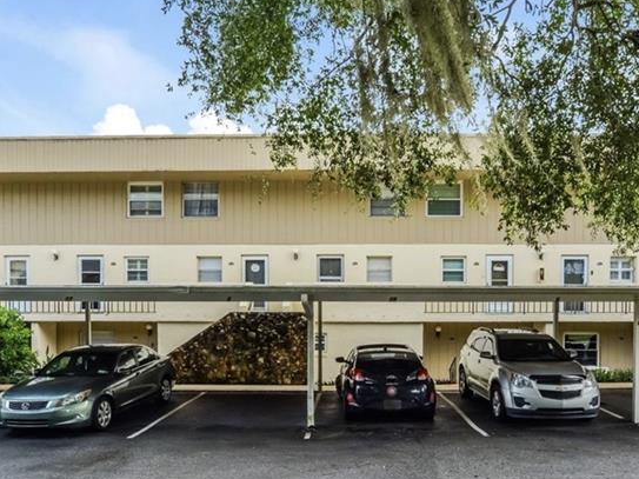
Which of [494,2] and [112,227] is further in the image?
[112,227]

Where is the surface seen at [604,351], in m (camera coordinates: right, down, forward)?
(9.80, 3.87, 18.15)

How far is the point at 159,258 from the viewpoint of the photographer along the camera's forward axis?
1846 cm

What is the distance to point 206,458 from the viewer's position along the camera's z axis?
771cm

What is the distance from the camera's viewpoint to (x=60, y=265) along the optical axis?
1863 centimetres

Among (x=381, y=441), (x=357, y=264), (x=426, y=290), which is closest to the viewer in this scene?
(x=381, y=441)

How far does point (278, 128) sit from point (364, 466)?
5.57 meters

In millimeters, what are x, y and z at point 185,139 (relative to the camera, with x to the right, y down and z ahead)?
(-4311, -3155, 18232)

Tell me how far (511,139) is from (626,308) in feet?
36.4

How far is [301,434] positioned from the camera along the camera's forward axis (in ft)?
29.7

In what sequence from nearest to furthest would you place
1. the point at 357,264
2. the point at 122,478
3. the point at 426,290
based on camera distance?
the point at 122,478
the point at 426,290
the point at 357,264

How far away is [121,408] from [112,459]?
8.28ft

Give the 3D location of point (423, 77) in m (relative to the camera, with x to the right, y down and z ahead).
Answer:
(1.37, -2.10, 7.38)

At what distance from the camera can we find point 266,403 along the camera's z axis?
12018 millimetres

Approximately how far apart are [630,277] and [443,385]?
8.12 meters

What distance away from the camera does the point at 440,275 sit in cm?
1779

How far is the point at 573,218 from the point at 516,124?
35.2ft

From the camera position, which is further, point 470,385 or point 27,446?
point 470,385

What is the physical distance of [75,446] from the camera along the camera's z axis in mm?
8464

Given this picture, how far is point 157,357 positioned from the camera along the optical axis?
1212 cm

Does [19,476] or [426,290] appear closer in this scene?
[19,476]

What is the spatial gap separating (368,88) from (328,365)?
1198 centimetres

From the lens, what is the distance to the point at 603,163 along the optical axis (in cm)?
906
